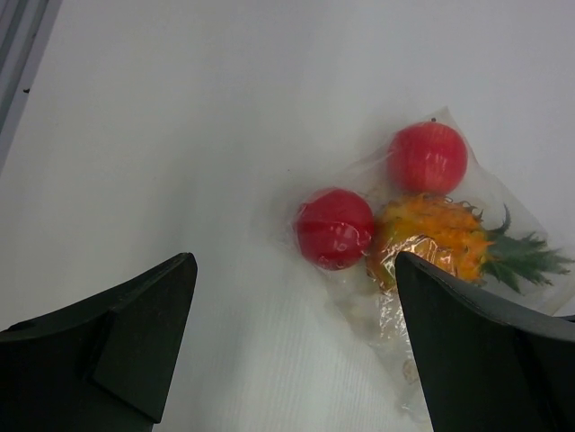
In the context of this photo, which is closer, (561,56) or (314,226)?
(314,226)

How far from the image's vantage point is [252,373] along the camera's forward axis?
337 millimetres

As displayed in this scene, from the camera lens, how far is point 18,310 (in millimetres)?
307

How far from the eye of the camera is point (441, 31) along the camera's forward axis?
1.484ft

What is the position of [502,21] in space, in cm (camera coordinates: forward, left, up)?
(47.6, -28.9, 26.8)

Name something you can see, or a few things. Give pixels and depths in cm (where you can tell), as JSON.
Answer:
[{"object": "bag", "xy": [404, 333]}, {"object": "pineapple", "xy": [432, 236], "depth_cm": 29.2}, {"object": "red fruit", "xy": [335, 228], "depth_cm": 29.6}]

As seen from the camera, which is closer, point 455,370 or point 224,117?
point 455,370

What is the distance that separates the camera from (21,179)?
326 millimetres

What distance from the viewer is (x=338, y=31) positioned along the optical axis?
422mm

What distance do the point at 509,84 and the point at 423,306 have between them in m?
0.466

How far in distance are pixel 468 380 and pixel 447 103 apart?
419 millimetres

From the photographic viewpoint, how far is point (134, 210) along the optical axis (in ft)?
1.118

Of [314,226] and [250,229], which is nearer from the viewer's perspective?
[314,226]

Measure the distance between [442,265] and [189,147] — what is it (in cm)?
26.6

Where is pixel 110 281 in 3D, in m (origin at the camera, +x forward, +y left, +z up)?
(0.326, 0.169, -0.060)

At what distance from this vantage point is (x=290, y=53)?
404 millimetres

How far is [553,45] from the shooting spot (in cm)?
48.6

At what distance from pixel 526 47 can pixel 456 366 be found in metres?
0.545
